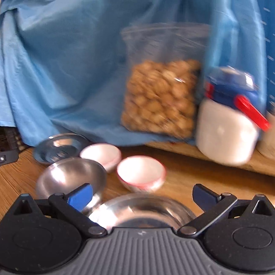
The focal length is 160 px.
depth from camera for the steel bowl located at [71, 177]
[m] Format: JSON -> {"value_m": 0.260}
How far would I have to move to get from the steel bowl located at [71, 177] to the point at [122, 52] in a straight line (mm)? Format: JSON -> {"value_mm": 316}
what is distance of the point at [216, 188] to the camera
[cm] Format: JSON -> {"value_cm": 27.3}
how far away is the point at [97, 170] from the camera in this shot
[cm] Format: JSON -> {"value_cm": 25.9}
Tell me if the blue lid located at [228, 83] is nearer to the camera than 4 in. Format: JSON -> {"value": false}
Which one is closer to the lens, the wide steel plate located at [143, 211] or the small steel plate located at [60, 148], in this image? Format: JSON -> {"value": "wide steel plate"}
